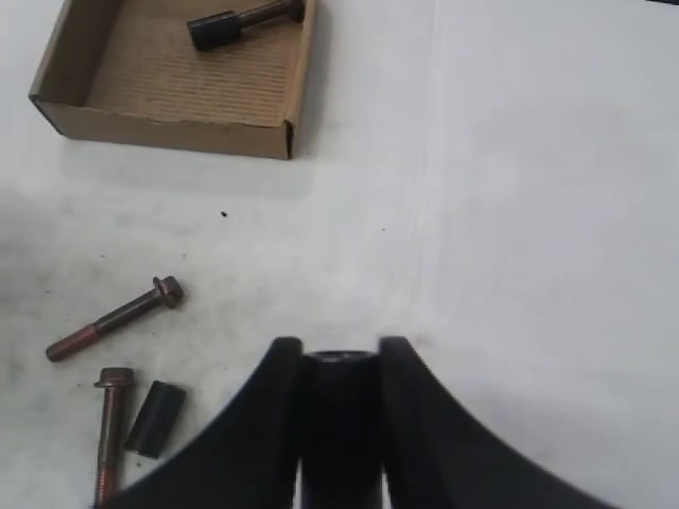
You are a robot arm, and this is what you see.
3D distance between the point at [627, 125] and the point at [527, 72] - 75 millimeters.
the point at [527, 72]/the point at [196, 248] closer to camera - The point at [196, 248].
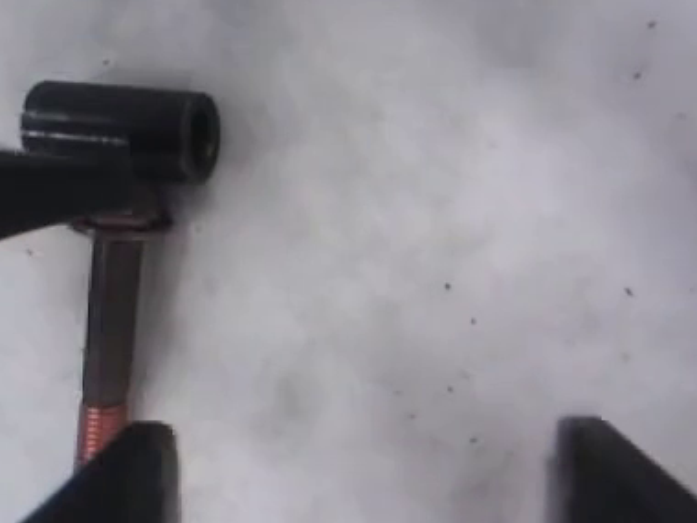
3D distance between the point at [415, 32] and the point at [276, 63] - 28 millimeters.
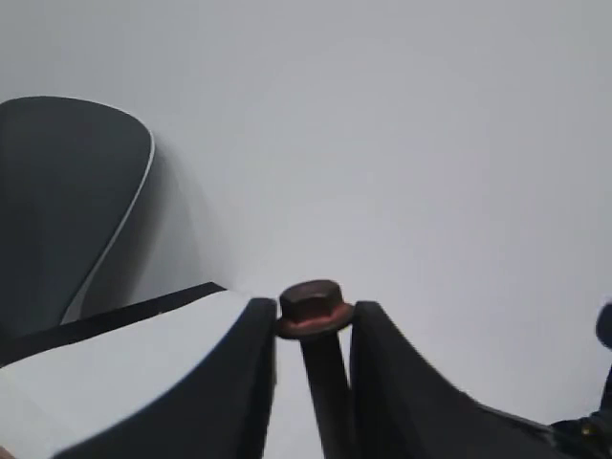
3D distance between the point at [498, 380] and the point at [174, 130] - 662 millimeters.
